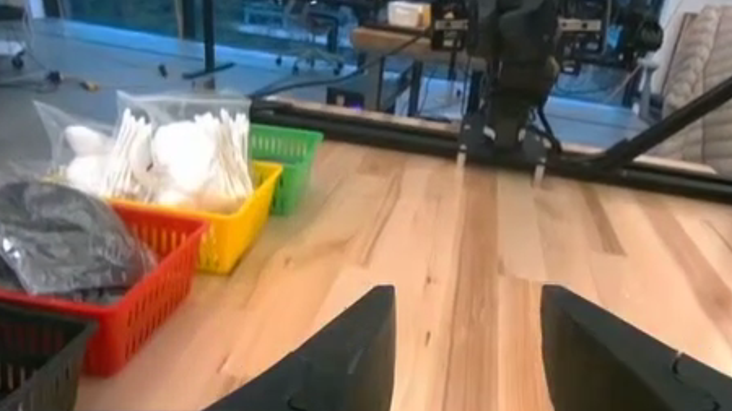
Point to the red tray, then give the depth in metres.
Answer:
(134,309), 0.311 metres

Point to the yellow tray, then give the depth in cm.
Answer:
[243,228], 42.4 cm

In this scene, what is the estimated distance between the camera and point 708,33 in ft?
7.97

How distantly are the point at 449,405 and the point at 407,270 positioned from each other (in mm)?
156

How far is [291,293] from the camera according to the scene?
40.9cm

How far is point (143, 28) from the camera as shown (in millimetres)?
4847

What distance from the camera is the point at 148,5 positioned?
4.77 m

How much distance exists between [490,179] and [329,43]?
3.88m

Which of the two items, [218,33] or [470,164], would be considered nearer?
[470,164]

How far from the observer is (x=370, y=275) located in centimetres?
43.9

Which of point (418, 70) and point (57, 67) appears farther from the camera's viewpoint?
point (57, 67)

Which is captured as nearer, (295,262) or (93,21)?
(295,262)

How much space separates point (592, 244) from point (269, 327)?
0.34 metres

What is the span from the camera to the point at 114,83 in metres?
3.86

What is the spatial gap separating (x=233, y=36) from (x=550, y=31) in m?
4.40

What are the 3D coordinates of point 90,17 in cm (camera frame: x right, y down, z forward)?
(-239.0, -165.1, 492.3)

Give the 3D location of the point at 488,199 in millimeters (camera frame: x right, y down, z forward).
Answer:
(145, -8, 609)

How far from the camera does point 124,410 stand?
29.6 centimetres

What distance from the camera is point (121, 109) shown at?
0.45m
